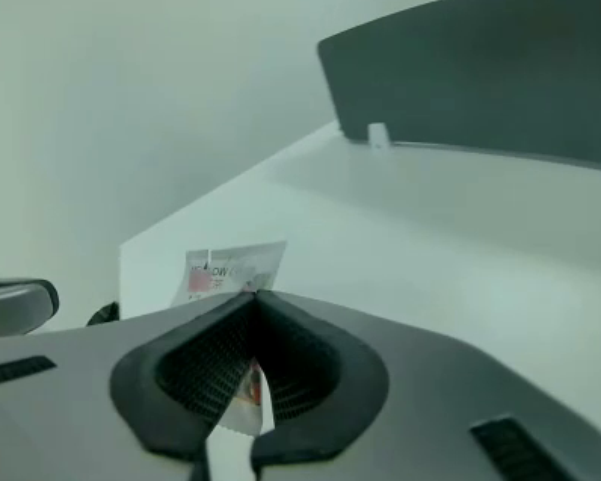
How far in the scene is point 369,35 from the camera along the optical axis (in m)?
0.300

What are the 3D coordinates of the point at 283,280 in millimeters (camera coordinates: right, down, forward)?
(-20, 48, 278)

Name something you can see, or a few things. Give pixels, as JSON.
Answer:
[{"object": "wrapper", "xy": [233, 269]}]

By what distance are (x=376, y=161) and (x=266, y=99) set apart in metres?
1.100

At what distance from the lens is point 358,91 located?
0.406 meters

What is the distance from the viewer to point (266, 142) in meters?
1.309

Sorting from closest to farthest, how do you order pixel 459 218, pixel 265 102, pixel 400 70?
pixel 459 218, pixel 400 70, pixel 265 102

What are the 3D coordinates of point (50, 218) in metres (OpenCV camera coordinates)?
(-1.168, -0.017, 0.706)

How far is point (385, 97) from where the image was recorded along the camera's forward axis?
0.378 metres

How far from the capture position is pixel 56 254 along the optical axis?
0.779m

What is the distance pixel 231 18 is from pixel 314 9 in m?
0.764

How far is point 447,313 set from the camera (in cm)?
19.1

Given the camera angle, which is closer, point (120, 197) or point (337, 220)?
point (337, 220)

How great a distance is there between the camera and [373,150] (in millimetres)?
472

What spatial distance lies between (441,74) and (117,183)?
4.156 ft

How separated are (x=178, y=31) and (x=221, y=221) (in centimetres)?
115.9

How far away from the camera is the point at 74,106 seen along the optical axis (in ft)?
1.954

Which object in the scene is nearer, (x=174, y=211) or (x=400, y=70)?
(x=400, y=70)
